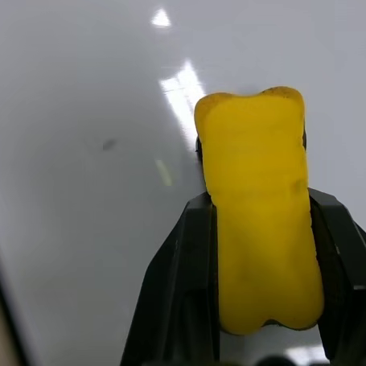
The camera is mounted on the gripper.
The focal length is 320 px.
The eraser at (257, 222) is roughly 1.0 in across.
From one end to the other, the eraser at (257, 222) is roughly 2.4 in.
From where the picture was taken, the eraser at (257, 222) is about 3.1 in away.
